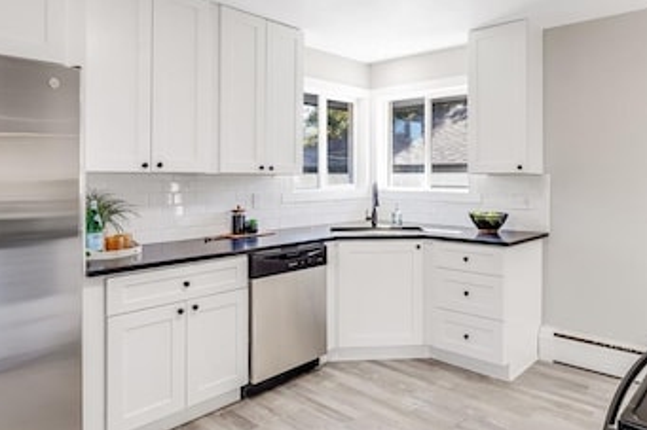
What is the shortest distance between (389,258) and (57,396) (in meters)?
2.10

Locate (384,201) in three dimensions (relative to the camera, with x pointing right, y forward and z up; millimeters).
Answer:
(609, 4538, 145)

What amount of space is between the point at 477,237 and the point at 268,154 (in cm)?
158

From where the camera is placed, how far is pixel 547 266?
346cm

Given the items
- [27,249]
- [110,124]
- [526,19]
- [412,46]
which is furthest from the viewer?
[412,46]

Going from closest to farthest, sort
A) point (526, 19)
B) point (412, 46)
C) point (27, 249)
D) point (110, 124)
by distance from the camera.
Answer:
point (27, 249)
point (110, 124)
point (526, 19)
point (412, 46)

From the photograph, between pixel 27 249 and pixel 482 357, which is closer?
pixel 27 249

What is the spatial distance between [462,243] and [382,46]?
1825mm

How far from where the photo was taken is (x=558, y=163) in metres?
3.34

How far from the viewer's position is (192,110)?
296 centimetres

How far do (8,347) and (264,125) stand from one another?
194 cm

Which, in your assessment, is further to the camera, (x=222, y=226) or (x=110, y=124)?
(x=222, y=226)

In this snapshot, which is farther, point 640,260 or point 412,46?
point 412,46

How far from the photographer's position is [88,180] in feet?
9.53

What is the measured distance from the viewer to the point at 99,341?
2397mm

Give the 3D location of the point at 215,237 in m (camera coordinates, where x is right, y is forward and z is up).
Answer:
(-0.72, 3.41, -0.14)

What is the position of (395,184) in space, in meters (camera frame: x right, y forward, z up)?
(0.72, 4.52, 0.31)

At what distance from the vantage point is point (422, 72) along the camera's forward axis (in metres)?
4.16

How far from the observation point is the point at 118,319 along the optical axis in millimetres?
2437

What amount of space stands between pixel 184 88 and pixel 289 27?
1.00 m

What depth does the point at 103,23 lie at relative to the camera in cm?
255

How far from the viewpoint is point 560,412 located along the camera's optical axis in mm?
2690

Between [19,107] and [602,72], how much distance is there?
11.0ft
